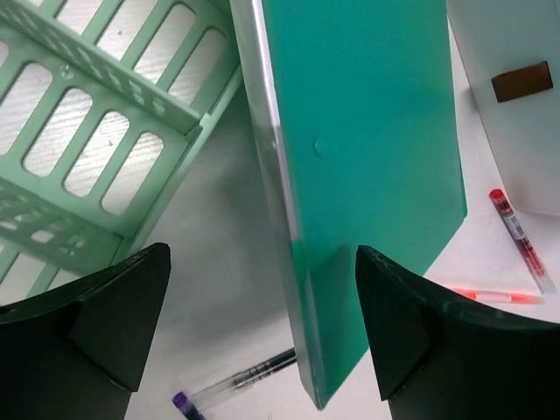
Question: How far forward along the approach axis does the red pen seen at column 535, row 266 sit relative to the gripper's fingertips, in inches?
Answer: 3.9 in.

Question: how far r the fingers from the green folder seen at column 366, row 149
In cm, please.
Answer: 7.0 cm.

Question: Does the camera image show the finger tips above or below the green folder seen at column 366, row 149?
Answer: Below.

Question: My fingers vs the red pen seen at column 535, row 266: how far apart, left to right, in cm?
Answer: 27.3 cm right.

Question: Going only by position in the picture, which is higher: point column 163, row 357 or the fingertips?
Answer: The fingertips.

